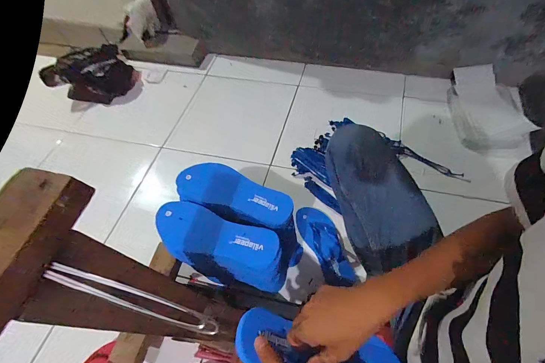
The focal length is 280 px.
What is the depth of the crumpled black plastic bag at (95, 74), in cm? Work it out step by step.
Opposite edges: (38, 75), (139, 75)
Physical size ≈ 39.4 cm
Size in the image = 139 − 38 = 101 px
Depth = focal length × physical size ÷ size in the image = 280 × 39.4 ÷ 101 = 109.2 cm
